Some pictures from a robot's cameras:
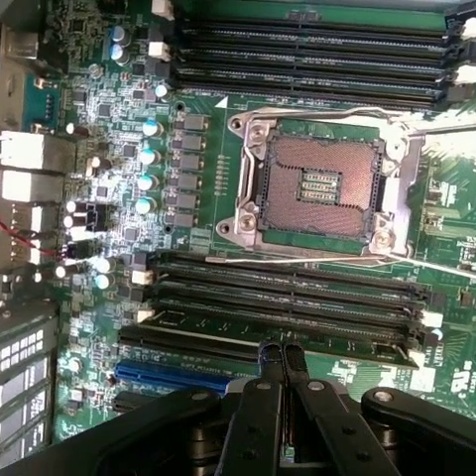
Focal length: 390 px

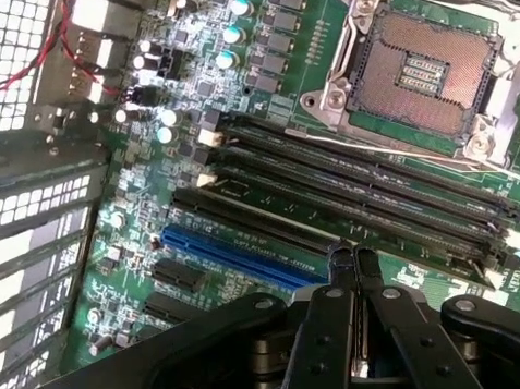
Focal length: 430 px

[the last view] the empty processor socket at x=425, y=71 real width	2.3 in
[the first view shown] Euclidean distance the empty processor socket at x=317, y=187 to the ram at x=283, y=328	3.0 in
